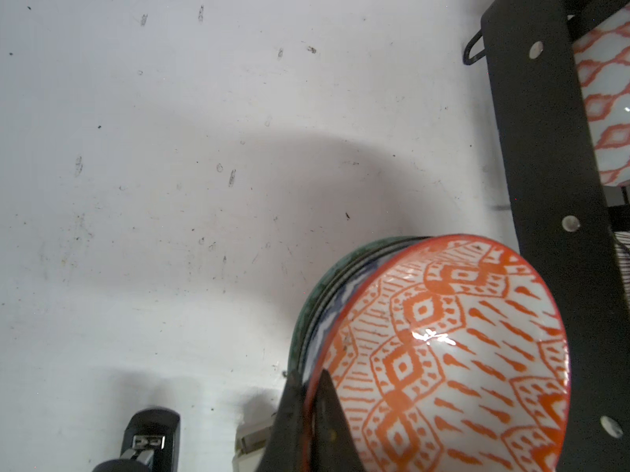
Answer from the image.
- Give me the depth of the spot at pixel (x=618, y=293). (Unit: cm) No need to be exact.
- It's 13 cm away.
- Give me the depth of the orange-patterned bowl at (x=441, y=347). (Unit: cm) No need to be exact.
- It's 15 cm away.
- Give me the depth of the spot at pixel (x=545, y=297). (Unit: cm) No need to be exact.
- It's 11 cm away.
